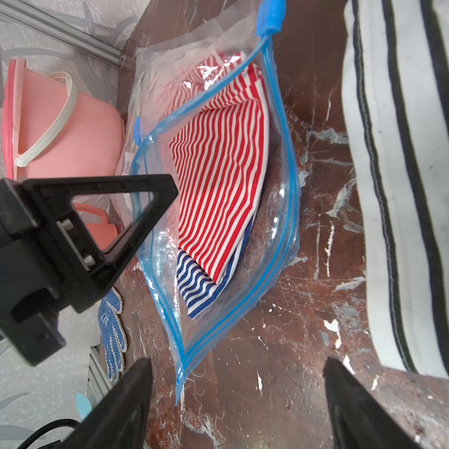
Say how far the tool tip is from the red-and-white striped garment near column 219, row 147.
19.9 centimetres
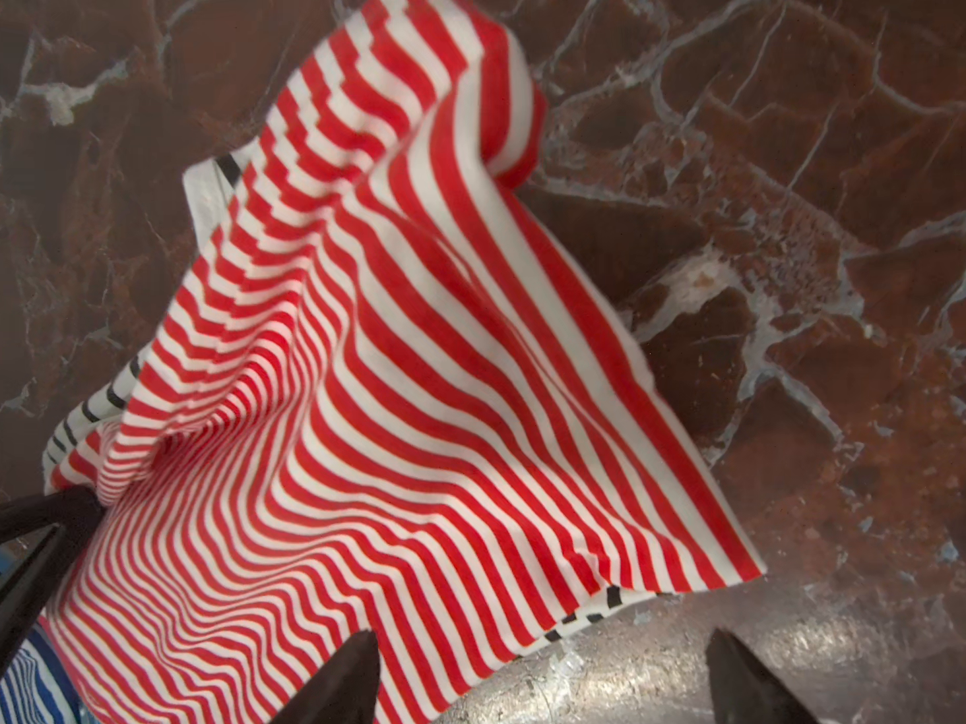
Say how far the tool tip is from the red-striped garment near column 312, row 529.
11.4 centimetres
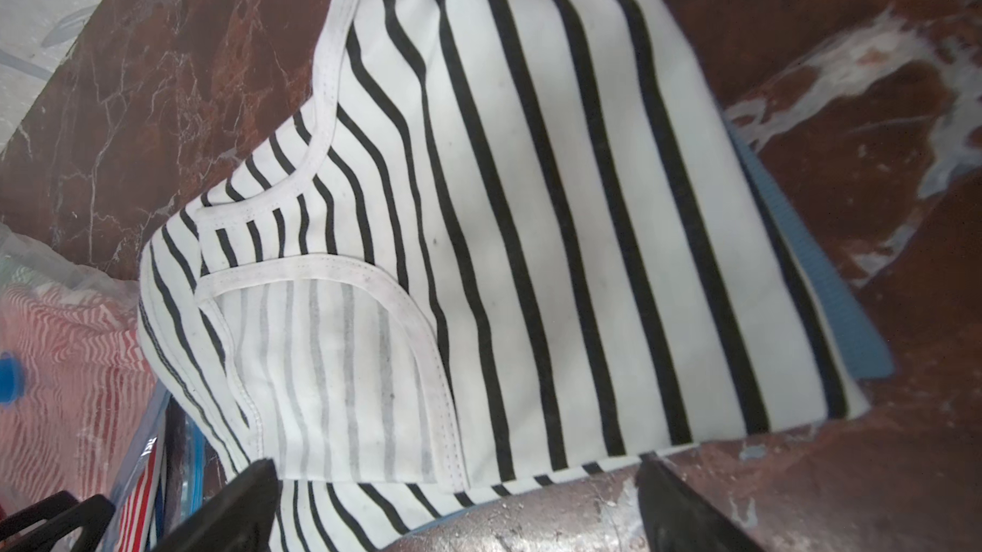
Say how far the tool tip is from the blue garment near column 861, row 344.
12.2 centimetres
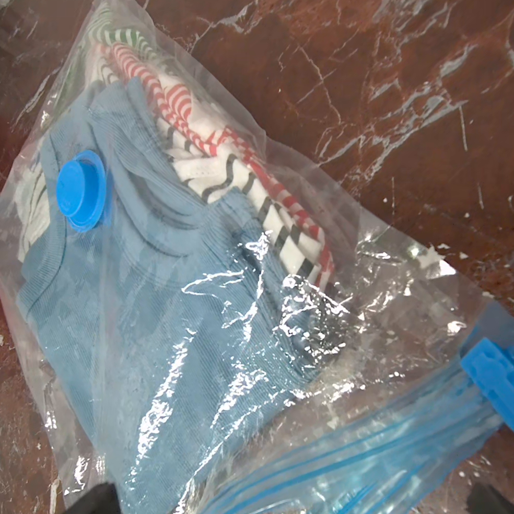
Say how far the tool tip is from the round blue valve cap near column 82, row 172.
22.9 centimetres
